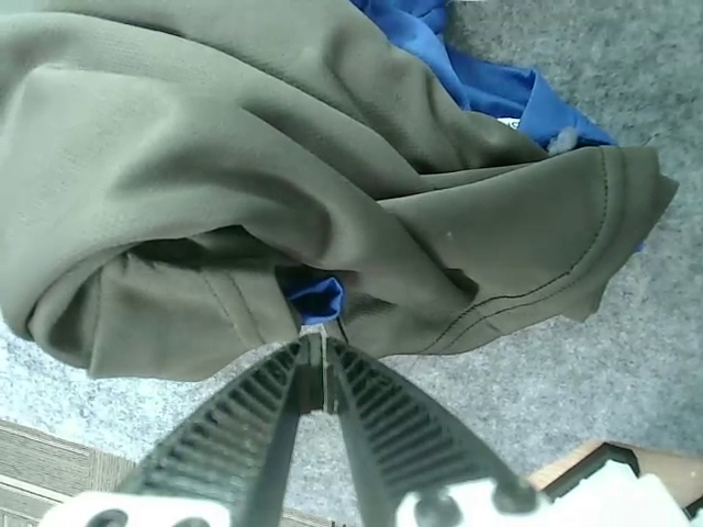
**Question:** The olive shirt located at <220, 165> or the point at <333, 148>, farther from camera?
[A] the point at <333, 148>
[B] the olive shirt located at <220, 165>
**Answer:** A

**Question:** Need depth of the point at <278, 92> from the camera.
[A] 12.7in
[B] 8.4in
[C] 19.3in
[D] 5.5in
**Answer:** D

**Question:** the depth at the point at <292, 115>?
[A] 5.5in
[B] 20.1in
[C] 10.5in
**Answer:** A

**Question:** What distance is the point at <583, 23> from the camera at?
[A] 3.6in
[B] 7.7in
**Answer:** B

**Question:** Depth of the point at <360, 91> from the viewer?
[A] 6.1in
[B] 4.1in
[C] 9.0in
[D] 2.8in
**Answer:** A

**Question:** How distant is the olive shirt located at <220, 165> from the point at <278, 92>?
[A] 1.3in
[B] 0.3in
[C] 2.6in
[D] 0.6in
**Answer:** A

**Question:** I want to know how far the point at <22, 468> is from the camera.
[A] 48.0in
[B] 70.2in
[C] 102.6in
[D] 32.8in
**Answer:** A

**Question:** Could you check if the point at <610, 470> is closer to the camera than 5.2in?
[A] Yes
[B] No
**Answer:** B

